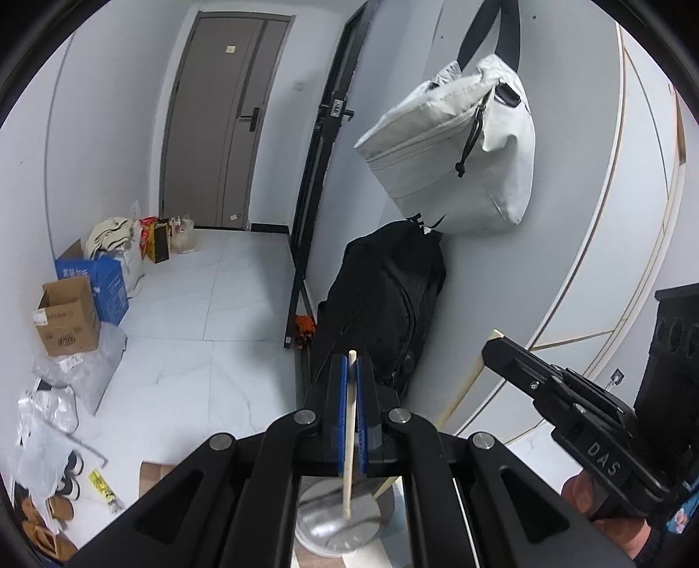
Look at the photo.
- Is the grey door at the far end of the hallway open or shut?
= Shut
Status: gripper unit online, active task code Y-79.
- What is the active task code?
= Y-79
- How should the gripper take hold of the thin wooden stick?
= Close the jaws gently around its sides so that it doesn't snap or slip.
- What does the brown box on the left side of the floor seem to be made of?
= It seems to be made of cardboard.
- Please estimate how far the black backpack at <385, 297> lies from point <384, 295>. Give it in millimeters. Just the number.
= 4
